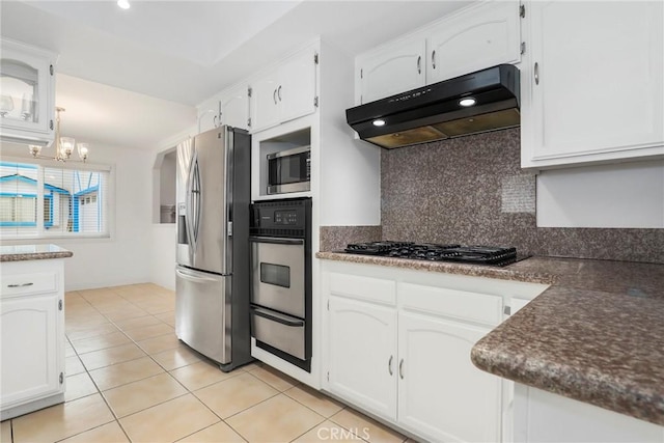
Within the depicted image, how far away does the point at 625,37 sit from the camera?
53.9 inches

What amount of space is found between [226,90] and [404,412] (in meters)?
2.72

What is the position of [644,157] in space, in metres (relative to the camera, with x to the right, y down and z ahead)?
(1.28, -0.26, 1.39)

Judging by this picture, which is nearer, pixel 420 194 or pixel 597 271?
pixel 597 271

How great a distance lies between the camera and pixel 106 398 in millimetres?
2115

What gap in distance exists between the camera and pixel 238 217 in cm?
252

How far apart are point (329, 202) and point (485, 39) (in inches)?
48.2

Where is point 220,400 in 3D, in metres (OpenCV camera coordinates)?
(-0.69, 1.11, 2.09)

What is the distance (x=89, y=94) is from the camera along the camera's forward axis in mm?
3375

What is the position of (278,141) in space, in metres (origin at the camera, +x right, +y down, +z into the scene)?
(-0.41, -0.62, 2.64)

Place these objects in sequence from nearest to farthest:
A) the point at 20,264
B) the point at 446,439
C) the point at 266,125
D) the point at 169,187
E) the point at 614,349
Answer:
the point at 614,349 < the point at 446,439 < the point at 20,264 < the point at 266,125 < the point at 169,187

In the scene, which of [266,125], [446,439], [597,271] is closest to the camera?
[597,271]

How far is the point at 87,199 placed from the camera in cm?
544

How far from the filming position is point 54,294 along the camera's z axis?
6.63ft

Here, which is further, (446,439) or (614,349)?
(446,439)

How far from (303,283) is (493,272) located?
116cm

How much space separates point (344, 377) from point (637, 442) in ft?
5.57

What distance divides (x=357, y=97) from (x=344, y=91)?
0.10m

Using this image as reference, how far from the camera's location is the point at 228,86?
9.42 feet

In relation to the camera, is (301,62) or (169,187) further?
(169,187)

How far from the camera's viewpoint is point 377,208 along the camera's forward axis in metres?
2.54

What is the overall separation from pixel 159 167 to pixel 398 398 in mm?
5667

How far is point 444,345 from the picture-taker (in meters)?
1.54
